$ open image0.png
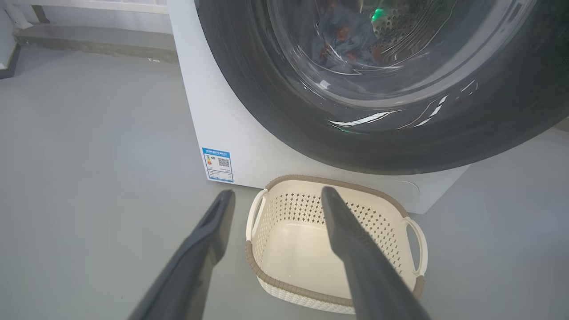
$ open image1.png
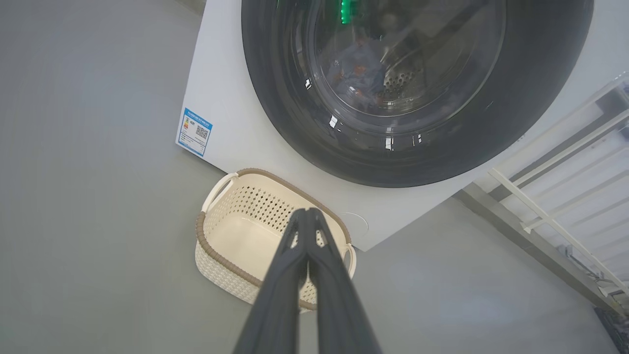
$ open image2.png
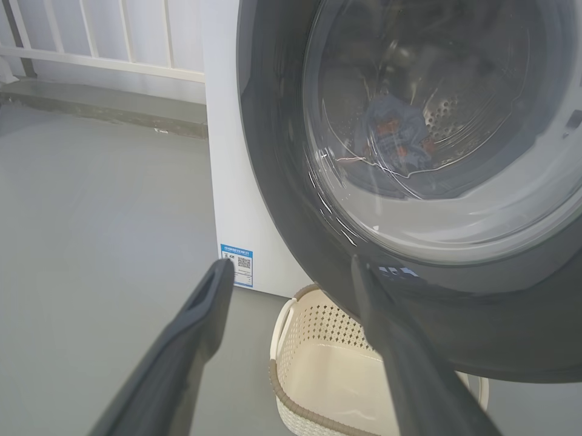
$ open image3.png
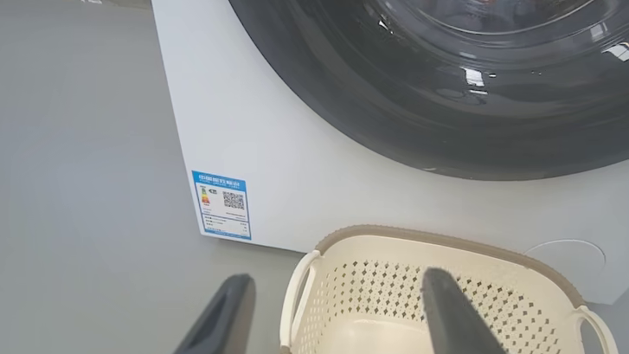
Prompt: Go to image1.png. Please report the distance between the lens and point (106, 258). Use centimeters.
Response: 38.2 centimetres.

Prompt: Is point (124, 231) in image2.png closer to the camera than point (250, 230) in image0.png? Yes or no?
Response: No.

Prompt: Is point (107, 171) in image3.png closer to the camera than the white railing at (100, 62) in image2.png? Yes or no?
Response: Yes.

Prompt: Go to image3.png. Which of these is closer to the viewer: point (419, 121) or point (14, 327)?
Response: Point (419, 121).

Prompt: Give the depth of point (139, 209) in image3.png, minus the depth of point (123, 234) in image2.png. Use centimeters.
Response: -12.2 centimetres.

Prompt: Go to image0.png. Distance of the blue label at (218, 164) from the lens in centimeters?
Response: 53.5 centimetres.

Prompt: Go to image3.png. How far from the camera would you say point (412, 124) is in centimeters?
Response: 37.3 centimetres.

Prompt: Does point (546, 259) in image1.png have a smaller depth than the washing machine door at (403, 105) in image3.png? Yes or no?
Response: No.

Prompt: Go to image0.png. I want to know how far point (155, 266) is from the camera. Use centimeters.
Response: 42.1 centimetres.

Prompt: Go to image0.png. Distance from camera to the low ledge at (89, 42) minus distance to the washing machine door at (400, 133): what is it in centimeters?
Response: 68.1 centimetres.

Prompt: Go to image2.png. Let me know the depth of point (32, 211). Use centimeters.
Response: 81.0 centimetres.

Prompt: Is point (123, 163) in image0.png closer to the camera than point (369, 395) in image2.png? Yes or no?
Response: No.

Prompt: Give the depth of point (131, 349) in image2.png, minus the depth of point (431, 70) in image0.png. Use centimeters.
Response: 20.6 centimetres.

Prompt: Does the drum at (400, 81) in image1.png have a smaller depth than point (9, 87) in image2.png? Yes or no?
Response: Yes.

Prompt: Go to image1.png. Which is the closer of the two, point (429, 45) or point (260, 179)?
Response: Point (429, 45).

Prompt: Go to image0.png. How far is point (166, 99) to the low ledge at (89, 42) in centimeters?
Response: 62.4 centimetres.

